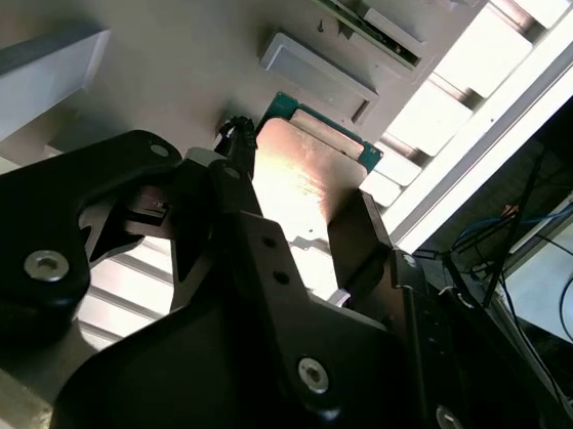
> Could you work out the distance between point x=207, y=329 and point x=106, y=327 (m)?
~0.271 m
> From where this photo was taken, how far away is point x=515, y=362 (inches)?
Estimated at 3.8 in.
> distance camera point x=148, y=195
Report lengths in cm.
10.3 cm.
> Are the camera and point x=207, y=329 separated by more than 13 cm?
no
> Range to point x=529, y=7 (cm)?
Roughly 18.9 cm from the viewpoint.
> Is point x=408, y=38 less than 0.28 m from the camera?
yes
